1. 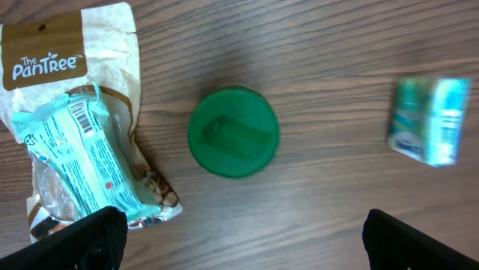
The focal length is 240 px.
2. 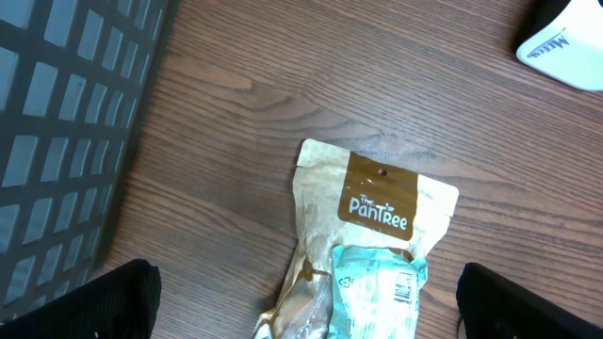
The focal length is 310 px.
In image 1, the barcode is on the left.
